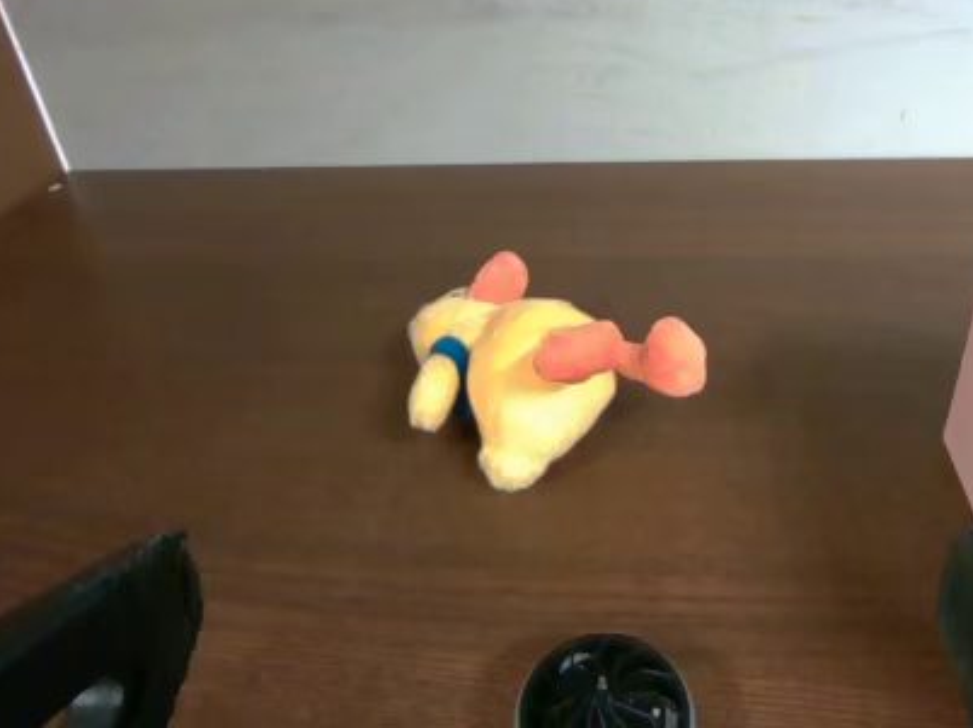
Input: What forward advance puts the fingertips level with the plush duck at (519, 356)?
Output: approx. 20.5 centimetres
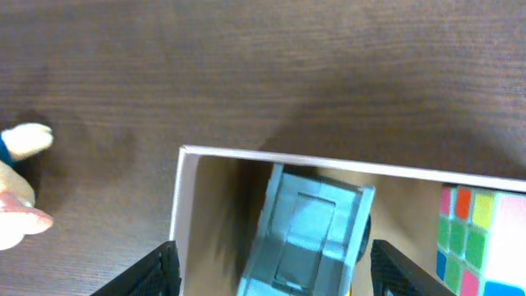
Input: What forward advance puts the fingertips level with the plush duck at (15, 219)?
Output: approx. 7.8 centimetres
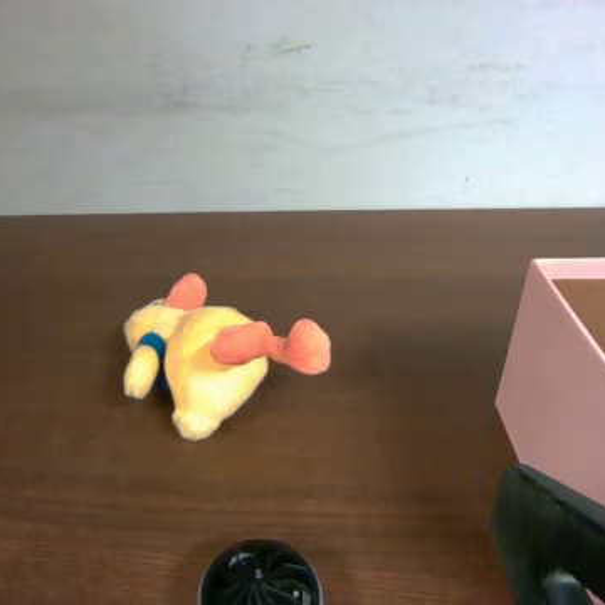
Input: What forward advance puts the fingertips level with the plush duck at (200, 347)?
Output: approx. 20.4 centimetres
